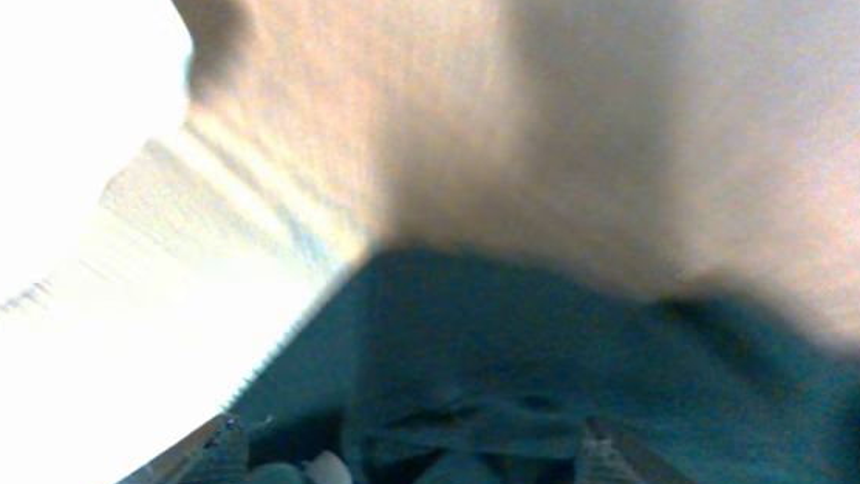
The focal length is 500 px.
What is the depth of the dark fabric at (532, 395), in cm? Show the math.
Actual size: about 23.3 cm
Opposite edges: (243, 395), (859, 395)
Apparent size = 859 - 243 = 616 px
Depth = focal length * actual size / apparent size = 500 * 23.3 / 616 = 18.9 cm
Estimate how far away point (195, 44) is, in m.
0.189
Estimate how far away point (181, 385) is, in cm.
18.5
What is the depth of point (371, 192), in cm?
18.9
